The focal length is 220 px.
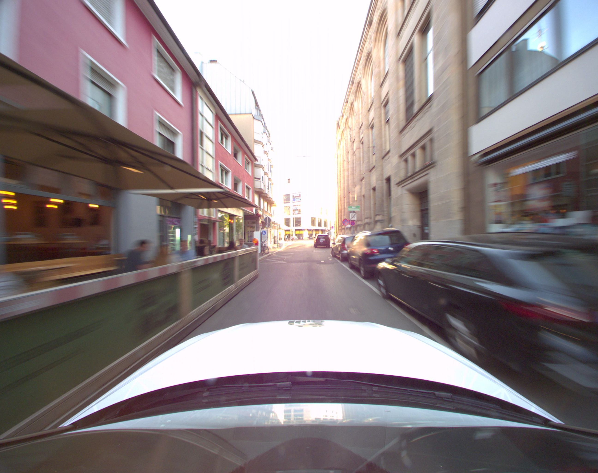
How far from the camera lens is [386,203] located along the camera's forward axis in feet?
55.1

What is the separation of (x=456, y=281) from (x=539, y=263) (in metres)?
0.78

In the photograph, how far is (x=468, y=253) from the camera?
284 centimetres

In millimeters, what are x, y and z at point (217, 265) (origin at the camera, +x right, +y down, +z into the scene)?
(-1905, 672, 4966)

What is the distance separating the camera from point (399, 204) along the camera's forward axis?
12.6 metres

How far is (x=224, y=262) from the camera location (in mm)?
5336

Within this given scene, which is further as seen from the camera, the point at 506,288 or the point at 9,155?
the point at 9,155

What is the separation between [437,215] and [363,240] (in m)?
3.44

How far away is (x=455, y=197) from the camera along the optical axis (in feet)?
26.3

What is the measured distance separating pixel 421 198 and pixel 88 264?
1382 cm

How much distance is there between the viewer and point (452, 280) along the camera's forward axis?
2.89 meters

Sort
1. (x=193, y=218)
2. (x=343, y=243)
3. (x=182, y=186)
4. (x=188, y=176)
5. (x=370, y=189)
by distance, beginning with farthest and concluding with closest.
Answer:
(x=370, y=189) → (x=343, y=243) → (x=193, y=218) → (x=182, y=186) → (x=188, y=176)

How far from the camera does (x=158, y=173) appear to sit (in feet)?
15.4

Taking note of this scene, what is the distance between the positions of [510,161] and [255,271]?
8967 mm

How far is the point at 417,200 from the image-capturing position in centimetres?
1189

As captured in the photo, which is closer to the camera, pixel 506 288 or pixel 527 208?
pixel 506 288

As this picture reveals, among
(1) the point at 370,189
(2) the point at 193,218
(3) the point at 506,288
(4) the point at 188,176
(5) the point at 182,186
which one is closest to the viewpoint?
(3) the point at 506,288

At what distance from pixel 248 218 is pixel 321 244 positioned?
974 cm

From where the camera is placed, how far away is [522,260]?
7.76ft

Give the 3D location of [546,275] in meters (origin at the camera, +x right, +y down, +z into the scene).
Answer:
(2.73, 0.45, 2.51)

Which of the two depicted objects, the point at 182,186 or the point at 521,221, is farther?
the point at 521,221

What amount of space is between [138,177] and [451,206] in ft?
31.1

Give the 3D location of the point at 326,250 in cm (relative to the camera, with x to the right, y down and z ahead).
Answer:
(228, 152, 2201)
